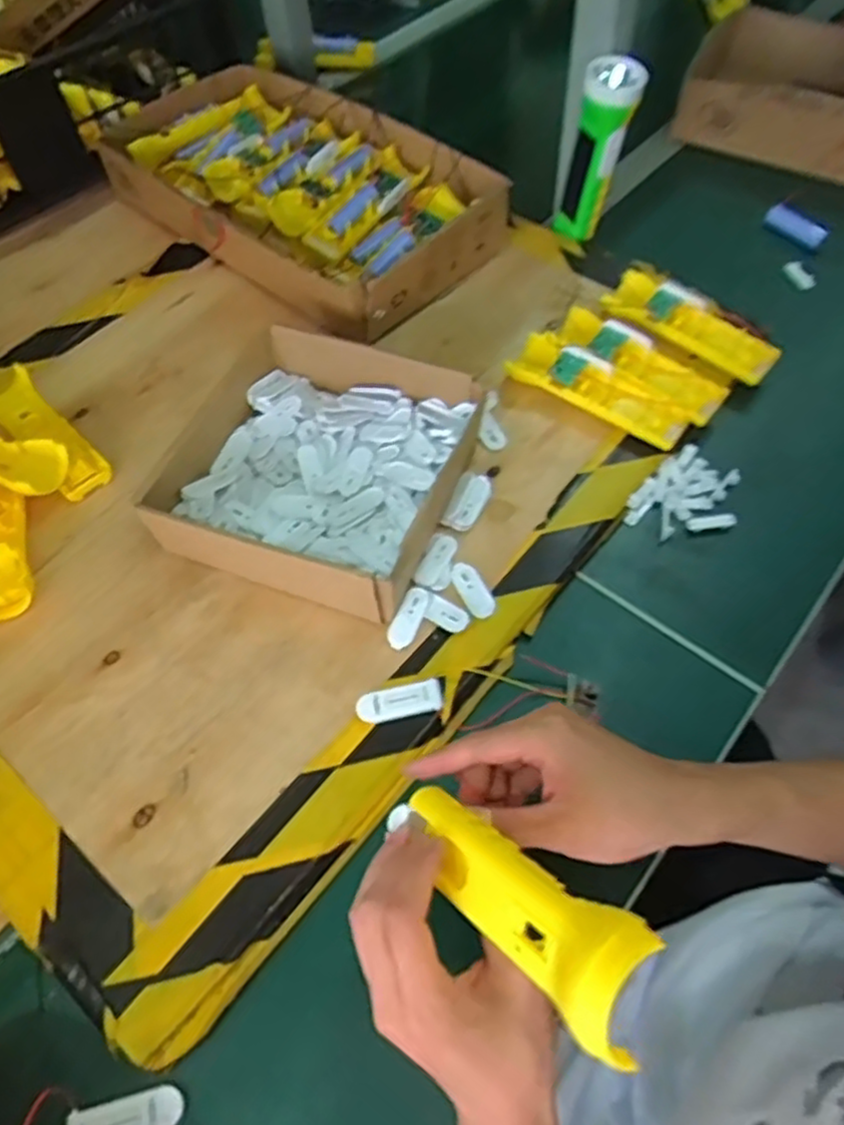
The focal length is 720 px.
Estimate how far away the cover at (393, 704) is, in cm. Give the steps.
Opposite edges: (355, 712), (442, 693)
Real size ≈ 6.2 cm
Apparent size = √((442 - 355)² + (712 - 693)²) = 89 px
Distance = focal length × real size / apparent size = 720 × 6.2 / 89 = 50.2 cm
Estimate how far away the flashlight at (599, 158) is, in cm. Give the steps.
Opposite edges: (625, 55), (561, 236)
Real size ≈ 18.8 cm
Apparent size = √((625 - 561)² + (236 - 55)²) = 192 px
Distance = focal length × real size / apparent size = 720 × 18.8 / 192 = 70.5 cm
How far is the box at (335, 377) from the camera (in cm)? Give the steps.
Opposite edges: (193, 419), (446, 510)
Real size ≈ 21.2 cm
Apparent size = √((446 - 193)² + (510 - 419)²) = 269 px
Distance = focal length × real size / apparent size = 720 × 21.2 / 269 = 56.7 cm
